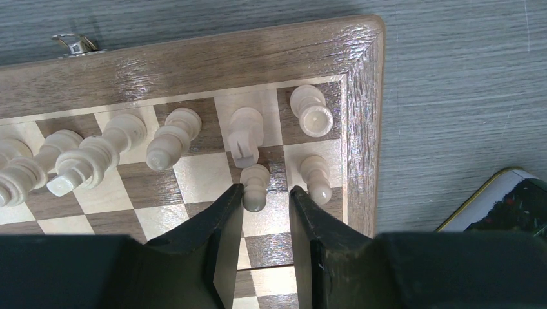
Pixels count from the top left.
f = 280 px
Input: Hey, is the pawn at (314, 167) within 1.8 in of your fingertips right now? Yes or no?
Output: yes
